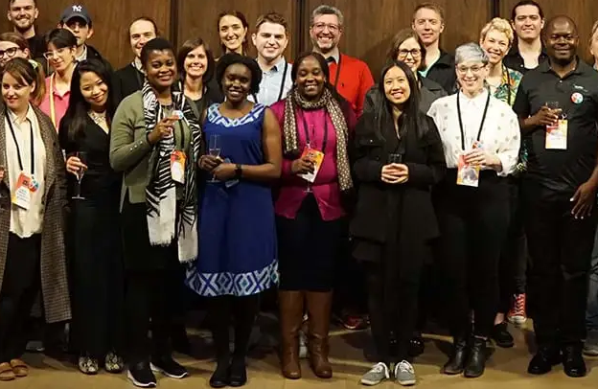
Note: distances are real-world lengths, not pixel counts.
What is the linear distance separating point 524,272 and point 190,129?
2.05 m

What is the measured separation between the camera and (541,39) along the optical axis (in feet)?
16.3

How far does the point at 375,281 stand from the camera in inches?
143

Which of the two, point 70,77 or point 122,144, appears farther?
point 70,77

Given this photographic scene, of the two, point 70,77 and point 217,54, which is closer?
point 70,77

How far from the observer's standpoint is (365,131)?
11.9ft

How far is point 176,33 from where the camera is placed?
18.3 ft

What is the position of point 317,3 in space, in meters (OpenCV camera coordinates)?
(0.12, -1.22, 5.52)

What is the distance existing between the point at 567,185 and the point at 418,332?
1.02 meters

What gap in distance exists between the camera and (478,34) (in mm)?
5463

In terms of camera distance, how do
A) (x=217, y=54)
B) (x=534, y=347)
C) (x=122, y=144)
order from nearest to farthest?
(x=122, y=144)
(x=534, y=347)
(x=217, y=54)

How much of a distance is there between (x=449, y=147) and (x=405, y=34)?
75 centimetres

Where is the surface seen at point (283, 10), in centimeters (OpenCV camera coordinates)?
(-10, -118, 554)

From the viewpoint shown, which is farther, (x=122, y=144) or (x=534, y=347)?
(x=534, y=347)

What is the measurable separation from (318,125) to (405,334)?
961 millimetres

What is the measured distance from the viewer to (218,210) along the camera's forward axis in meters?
3.54

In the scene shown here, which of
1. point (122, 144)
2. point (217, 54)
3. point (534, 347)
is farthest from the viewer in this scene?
point (217, 54)

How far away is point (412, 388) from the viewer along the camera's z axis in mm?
3546

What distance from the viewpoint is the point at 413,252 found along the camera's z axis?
358cm

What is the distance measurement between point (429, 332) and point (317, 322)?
0.91 m

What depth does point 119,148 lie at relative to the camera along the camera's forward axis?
349cm

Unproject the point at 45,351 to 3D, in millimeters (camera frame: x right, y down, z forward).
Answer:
(-1173, 725, 4040)

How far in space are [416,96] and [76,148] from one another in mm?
1464
